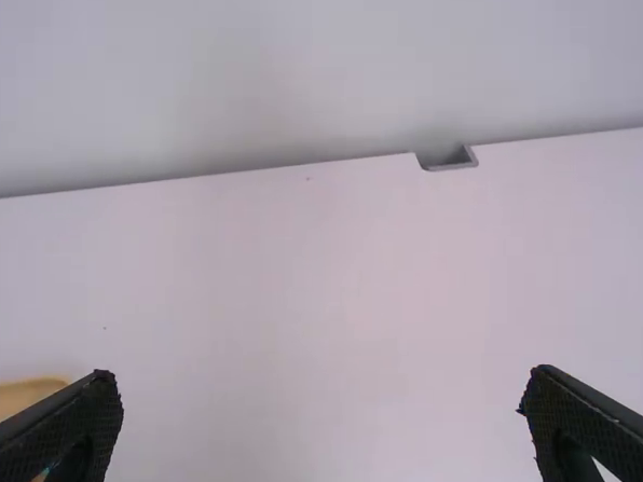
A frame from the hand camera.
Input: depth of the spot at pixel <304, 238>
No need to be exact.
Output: approximately 40 cm
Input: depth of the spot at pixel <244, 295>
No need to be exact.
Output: approximately 36 cm
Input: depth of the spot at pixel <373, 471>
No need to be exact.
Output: approximately 29 cm
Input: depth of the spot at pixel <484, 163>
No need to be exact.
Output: approximately 46 cm
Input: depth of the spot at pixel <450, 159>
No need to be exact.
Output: approximately 52 cm
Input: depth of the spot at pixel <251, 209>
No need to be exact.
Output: approximately 41 cm
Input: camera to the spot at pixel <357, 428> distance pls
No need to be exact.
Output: approximately 30 cm
